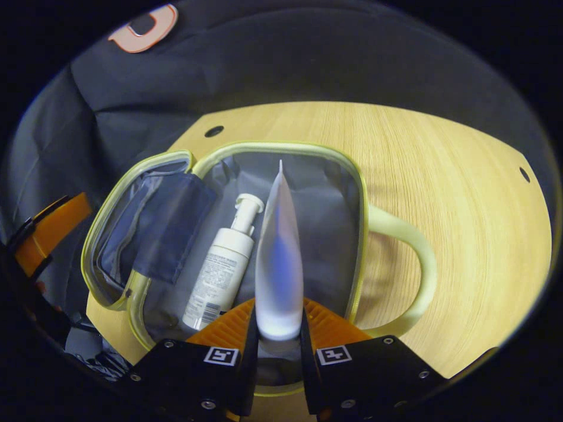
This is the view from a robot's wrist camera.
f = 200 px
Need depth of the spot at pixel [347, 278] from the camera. The depth is 17.8 cm.
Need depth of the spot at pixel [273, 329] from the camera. The depth is 9.1 cm.
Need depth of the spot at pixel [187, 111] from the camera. The depth is 44.2 cm.
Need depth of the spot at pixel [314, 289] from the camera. The depth is 18.2 cm.
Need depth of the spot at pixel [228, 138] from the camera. The depth is 39.1 cm.
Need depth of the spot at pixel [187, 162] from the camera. The depth is 26.9 cm.
